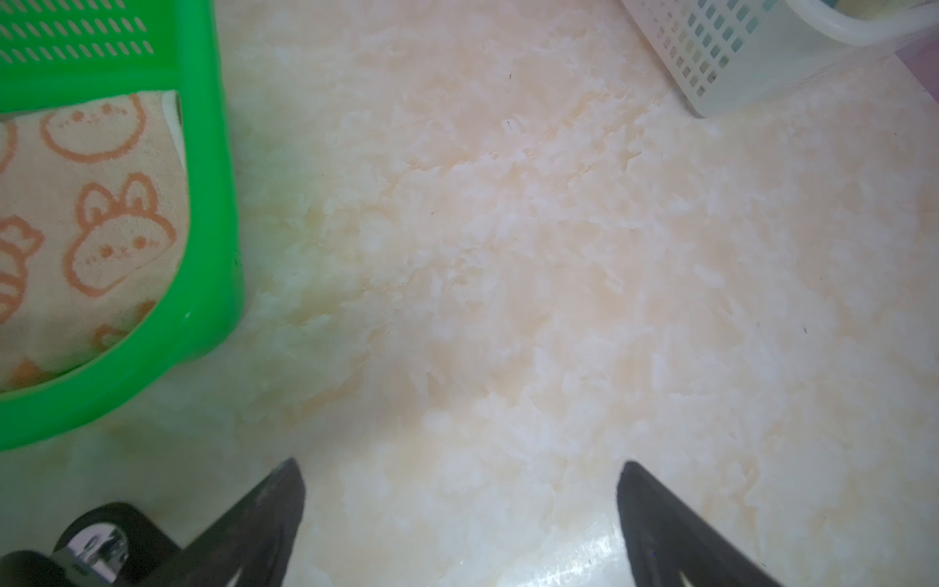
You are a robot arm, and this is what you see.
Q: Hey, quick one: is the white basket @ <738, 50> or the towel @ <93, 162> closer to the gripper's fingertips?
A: towel
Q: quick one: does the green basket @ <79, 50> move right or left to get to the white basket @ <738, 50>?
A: right
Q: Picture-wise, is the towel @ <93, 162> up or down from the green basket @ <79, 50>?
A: down
